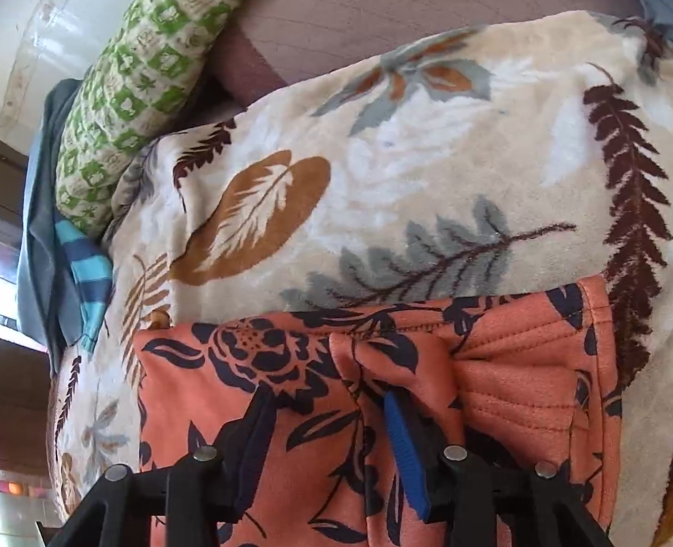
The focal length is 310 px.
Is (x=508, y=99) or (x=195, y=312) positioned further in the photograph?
(x=195, y=312)

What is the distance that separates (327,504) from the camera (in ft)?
0.30

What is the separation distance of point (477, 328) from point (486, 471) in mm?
53

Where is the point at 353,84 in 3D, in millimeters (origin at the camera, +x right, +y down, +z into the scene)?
(16, -173, 246)

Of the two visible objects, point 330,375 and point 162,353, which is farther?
point 162,353

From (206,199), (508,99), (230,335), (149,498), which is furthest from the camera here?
(206,199)

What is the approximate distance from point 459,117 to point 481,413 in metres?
0.18

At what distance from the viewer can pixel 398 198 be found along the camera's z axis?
0.18m

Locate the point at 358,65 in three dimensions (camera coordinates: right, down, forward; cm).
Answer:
(2.1, -19.7, 24.4)

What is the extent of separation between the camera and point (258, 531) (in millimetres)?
89

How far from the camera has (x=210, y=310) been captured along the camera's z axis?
0.705 ft

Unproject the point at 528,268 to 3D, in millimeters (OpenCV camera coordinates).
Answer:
(90, -5, 127)

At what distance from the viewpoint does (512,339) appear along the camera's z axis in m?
0.10

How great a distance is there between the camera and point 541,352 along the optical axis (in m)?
0.09

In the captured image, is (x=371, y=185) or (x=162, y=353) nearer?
(x=162, y=353)

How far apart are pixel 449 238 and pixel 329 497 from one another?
0.13 metres

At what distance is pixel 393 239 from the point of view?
0.554 feet

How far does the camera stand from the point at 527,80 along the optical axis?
0.15m

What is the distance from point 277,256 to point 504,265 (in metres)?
0.14

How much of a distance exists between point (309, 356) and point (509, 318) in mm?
79

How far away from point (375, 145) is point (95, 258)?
422 millimetres

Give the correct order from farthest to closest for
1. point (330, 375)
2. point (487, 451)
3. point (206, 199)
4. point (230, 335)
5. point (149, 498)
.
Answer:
point (206, 199), point (230, 335), point (330, 375), point (487, 451), point (149, 498)

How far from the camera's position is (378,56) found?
23.1 cm
